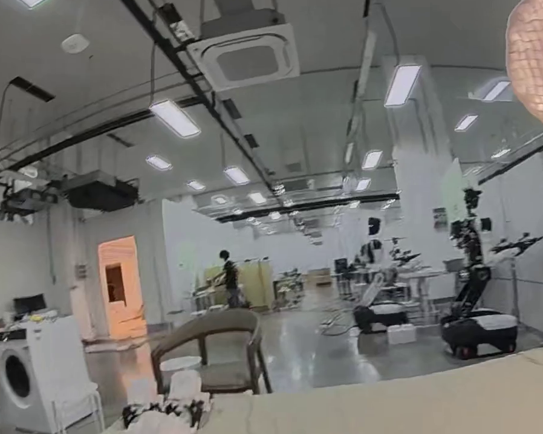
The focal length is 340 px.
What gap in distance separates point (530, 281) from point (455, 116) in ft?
20.35

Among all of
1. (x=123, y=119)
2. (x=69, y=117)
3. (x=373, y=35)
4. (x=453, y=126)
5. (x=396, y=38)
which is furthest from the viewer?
(x=453, y=126)

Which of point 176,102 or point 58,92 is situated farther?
point 58,92

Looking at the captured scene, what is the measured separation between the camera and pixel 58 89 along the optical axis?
233.91 inches

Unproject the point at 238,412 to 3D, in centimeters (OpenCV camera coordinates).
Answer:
(-13.1, 68.0, 106.7)

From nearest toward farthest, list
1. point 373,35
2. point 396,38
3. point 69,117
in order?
point 373,35 < point 396,38 < point 69,117

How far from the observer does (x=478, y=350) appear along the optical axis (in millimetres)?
2428

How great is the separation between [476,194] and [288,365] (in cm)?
259.6

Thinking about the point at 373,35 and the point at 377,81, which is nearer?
the point at 373,35

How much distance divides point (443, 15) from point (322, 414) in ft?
21.38

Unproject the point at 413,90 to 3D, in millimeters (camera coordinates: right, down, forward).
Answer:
(2827, -2770, 6542)

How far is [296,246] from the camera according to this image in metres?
8.16

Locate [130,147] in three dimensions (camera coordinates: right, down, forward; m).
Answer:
(-3.484, -1.857, 8.142)

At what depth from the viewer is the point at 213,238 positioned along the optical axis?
8218mm

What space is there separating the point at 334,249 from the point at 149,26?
6.29 meters

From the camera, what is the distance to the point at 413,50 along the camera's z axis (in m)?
6.21

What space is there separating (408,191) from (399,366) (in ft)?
14.36

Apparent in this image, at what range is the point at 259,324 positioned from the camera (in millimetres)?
1805

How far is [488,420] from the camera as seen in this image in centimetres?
66.5

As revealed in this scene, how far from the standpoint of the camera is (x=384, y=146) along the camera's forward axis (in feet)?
25.14

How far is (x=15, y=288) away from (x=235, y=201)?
18.375ft

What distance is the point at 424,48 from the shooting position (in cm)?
608.1
